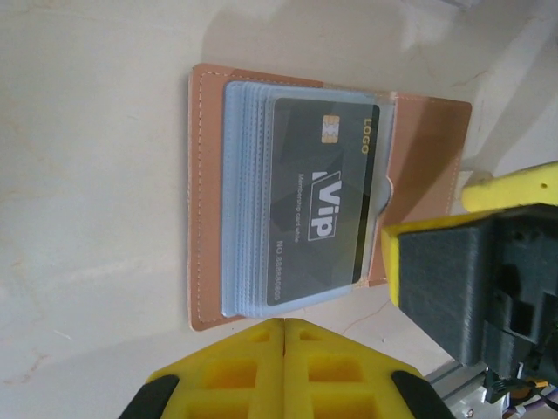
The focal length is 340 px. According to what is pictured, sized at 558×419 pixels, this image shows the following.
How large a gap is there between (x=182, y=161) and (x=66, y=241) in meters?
0.047

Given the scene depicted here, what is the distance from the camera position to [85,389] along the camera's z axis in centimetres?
12.9

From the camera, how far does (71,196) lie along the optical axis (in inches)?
4.35

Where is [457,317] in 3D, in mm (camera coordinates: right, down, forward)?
(68, 41, 130)

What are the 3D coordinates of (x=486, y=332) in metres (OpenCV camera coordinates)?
(0.078, 0.047, 0.128)

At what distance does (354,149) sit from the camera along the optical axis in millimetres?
151

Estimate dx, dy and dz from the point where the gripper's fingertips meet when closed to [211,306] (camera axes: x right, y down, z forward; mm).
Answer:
(-30, 5, 48)

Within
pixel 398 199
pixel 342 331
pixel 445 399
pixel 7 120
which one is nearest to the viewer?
pixel 7 120

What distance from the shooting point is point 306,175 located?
141 mm

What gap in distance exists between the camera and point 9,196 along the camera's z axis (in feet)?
0.334

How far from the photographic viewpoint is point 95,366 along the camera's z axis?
0.129m

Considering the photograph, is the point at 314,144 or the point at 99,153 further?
the point at 314,144

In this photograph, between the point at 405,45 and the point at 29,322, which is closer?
the point at 29,322

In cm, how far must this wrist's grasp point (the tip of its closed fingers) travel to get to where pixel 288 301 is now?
6.1

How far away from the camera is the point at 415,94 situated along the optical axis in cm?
18.3

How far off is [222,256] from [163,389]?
0.253 feet

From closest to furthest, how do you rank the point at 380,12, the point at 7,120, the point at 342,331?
the point at 7,120 < the point at 380,12 < the point at 342,331

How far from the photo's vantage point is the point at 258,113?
0.408ft

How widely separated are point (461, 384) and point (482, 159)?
0.214m

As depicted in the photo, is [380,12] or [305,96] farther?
[380,12]

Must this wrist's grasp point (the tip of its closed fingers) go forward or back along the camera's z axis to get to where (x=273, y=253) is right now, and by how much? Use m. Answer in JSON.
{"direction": "forward", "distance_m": 0.049}

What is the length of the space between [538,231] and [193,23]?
132 millimetres

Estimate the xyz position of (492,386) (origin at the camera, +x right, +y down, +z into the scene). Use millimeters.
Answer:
(213, 177, 339)

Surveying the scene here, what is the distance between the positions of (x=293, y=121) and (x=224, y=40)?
1.51 inches

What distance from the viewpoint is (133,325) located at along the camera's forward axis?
0.133m

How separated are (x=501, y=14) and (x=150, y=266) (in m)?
0.243

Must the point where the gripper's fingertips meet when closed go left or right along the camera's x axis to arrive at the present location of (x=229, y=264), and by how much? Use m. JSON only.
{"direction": "left", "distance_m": 0.021}
